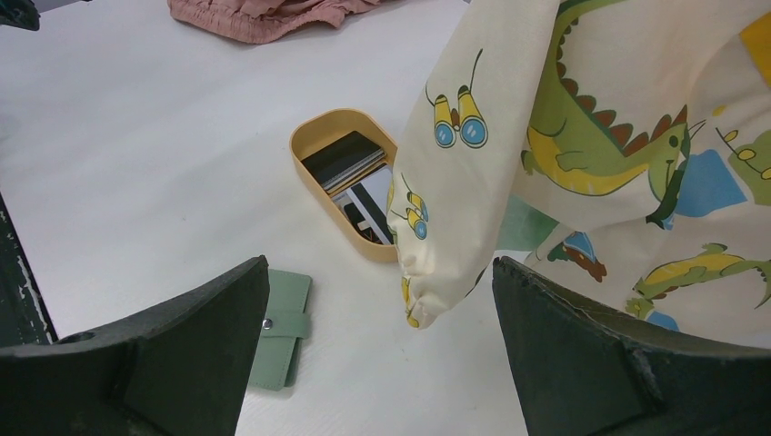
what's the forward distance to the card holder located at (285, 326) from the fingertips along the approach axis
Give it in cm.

about 6.3 cm

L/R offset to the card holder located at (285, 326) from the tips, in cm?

left 8.5 cm

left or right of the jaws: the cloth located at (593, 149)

right

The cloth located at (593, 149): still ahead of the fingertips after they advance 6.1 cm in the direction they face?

nope

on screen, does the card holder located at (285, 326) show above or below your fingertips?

below

